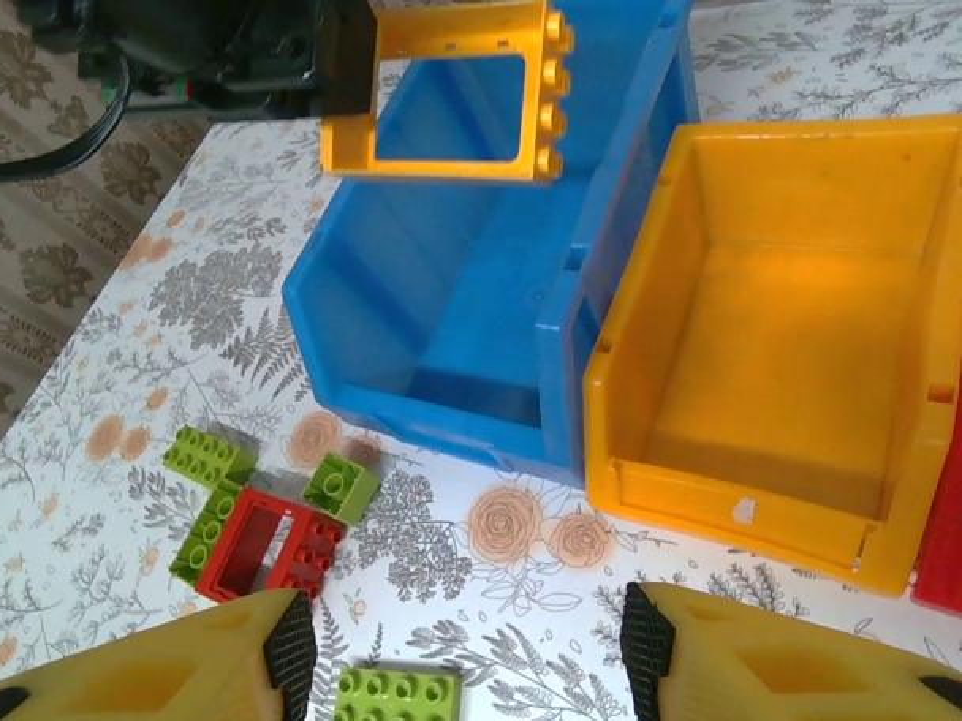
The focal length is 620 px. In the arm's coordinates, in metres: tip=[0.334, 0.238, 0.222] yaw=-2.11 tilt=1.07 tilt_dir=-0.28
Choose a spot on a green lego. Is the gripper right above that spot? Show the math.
Green lego: at (397, 707)
Going straight down, the gripper lands at: (675, 711)
Error right in the image: about -0.125 m
Error up in the image: about 0.007 m
Image right, in the arm's axes = (cos(yaw), sin(yaw)) = (cos(-2.11), sin(-2.11)) = (-0.513, -0.858)
Image up, in the arm's axes = (-sin(yaw), cos(yaw)) = (0.858, -0.513)
Move = error right * image right + error up * image up = -0.125 * (-0.513, -0.858) + 0.007 * (0.858, -0.513) = (0.070, 0.104) m
Goal = tip + move = (0.334, 0.238) + (0.070, 0.104) = (0.404, 0.342) m
Length of the move = sqrt(0.070^2 + 0.104^2) = 0.125 m
Lined up (within 0.02 m)? 0.125 >= 0.02, so no
